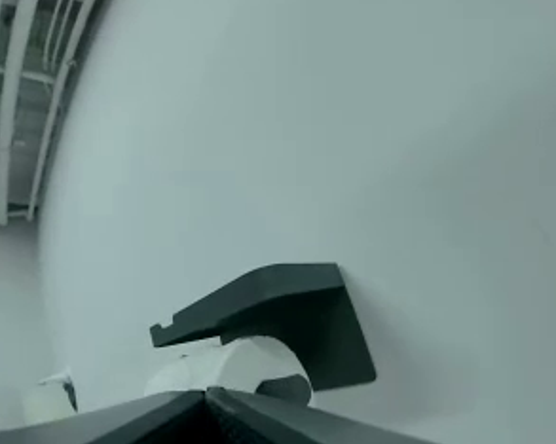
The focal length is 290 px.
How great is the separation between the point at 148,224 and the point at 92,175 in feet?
1.52

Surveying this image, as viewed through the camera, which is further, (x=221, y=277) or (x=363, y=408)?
(x=221, y=277)

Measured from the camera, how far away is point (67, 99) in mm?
1290

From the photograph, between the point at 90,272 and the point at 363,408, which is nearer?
the point at 363,408

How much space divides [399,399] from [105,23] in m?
1.39

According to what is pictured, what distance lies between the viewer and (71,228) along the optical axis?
91.1cm

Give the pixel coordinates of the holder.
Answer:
(268, 314)

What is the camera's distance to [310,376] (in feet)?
0.76

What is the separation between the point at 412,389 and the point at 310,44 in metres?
0.31

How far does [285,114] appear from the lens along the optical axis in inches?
11.27

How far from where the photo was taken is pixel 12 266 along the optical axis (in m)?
1.56

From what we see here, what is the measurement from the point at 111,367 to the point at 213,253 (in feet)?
1.60

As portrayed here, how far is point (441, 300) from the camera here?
186 millimetres

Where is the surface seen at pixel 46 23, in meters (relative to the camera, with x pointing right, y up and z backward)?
(-1.155, 1.116, -1.049)

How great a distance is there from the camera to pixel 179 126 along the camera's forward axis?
1.379 feet

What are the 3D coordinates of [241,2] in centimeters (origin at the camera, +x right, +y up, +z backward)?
(-3.5, 30.1, -34.5)

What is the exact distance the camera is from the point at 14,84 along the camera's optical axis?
0.98 metres

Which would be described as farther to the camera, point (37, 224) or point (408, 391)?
point (37, 224)
